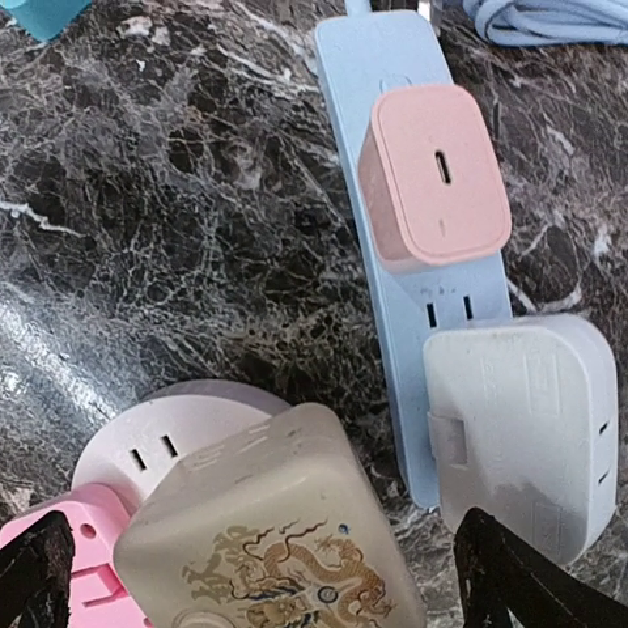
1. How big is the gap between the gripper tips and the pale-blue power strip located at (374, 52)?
About 5.9 inches.
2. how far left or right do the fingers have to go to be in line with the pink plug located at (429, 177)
Right: 1.4 inches.
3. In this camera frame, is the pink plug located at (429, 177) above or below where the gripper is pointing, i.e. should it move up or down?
Up.
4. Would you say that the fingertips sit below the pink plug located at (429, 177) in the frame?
Yes.
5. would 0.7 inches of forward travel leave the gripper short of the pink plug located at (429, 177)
Yes.
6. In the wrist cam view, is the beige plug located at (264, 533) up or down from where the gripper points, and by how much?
Up: 0.7 inches.
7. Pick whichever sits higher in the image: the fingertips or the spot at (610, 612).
The fingertips.
